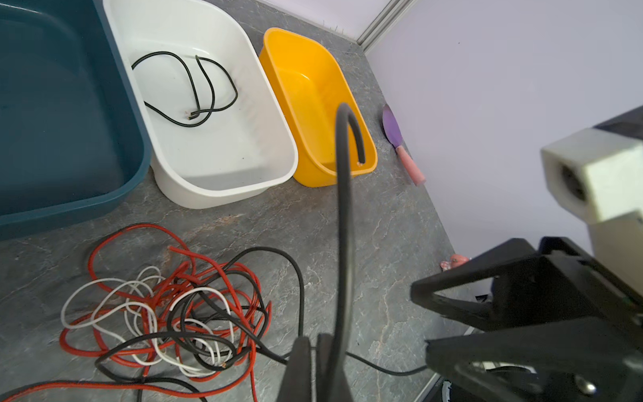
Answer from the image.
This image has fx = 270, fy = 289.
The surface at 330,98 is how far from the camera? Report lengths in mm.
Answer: Maybe 508 millimetres.
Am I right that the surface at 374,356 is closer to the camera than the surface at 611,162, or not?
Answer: no
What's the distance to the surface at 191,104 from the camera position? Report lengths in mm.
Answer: 338 millimetres from the camera.
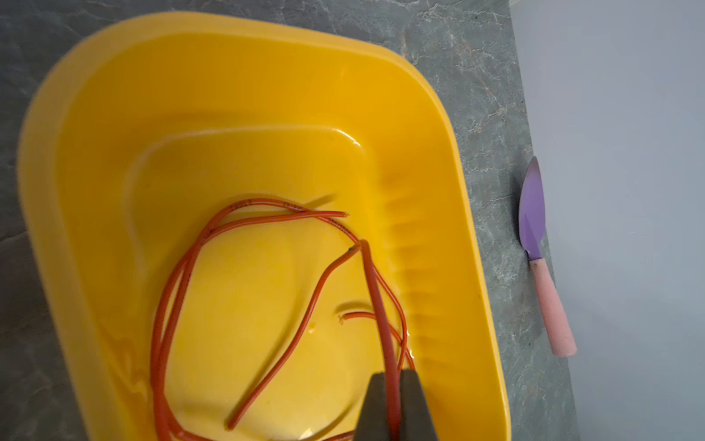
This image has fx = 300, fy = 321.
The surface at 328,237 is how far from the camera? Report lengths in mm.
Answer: Maybe 185 millimetres.
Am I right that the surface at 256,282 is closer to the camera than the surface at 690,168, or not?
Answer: yes
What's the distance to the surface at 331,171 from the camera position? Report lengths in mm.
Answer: 189 millimetres from the camera.
